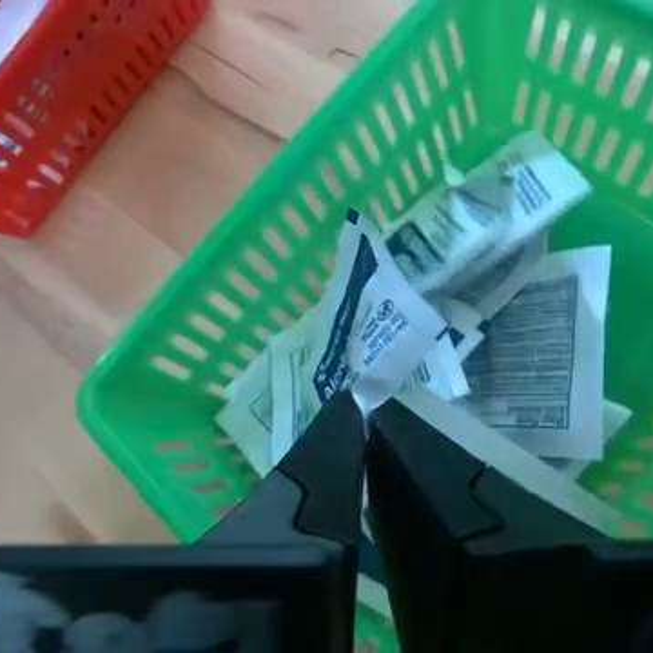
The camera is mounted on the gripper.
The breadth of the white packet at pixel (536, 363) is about 2.7 centimeters.
